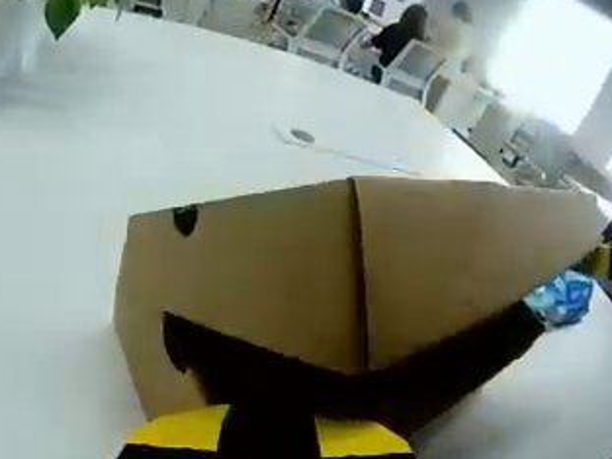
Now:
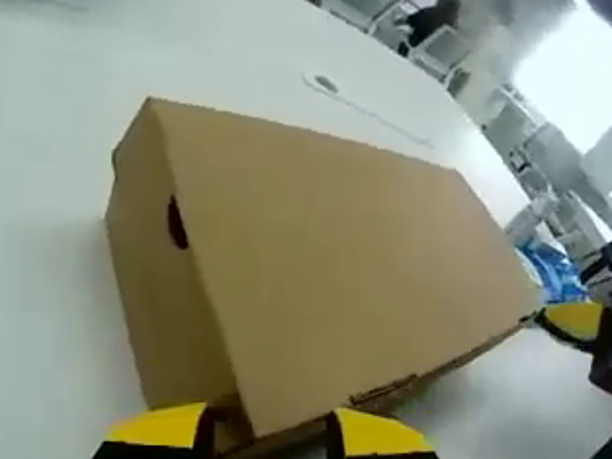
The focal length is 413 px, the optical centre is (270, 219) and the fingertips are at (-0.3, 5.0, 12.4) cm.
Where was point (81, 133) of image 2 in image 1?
[75, 237]
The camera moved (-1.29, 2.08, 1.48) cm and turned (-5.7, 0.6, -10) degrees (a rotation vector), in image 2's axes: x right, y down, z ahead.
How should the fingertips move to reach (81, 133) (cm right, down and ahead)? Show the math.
In image 1: (75, 237)
Lens distortion: too large to triangulate
Depth: about 27.9 cm
Right of the camera: about -14.1 cm
Down from the camera: about -6.4 cm
From the fingertips = (right, down, depth) - fingertips = (-14.1, -6.4, 27.9) - (-0.3, 5.0, 12.4) = (-13.8, -11.4, 15.5) cm
Between the fingers? no
